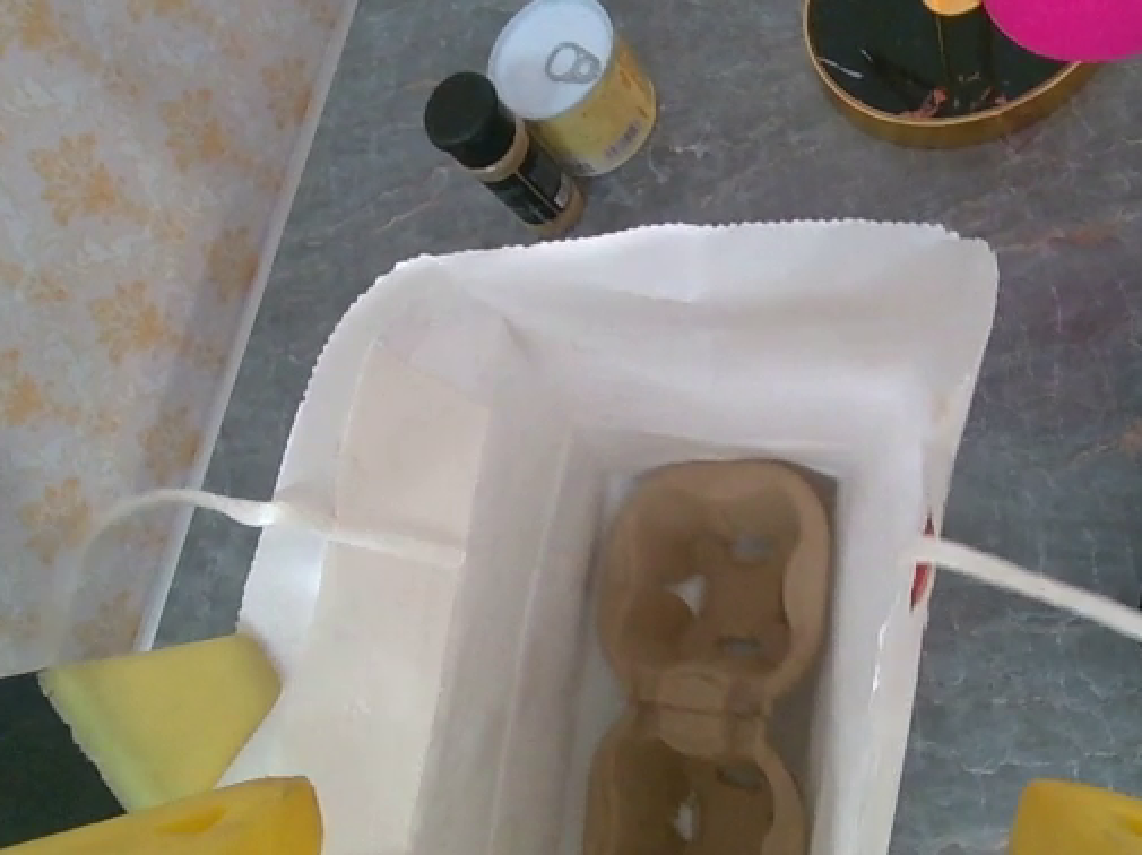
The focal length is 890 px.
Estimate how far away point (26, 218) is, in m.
0.531
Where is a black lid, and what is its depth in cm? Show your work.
Pixel: (466, 123)
Opposite edges: (436, 88), (503, 155)
Apparent span = √((503 - 436)² + (155 - 88)²) = 95 px
Physical span ≈ 4.5 cm
Depth = focal length · physical span / apparent span = 890 · 4.5 / 95 = 42.2 cm
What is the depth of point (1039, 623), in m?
0.384
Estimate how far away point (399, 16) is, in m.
0.607
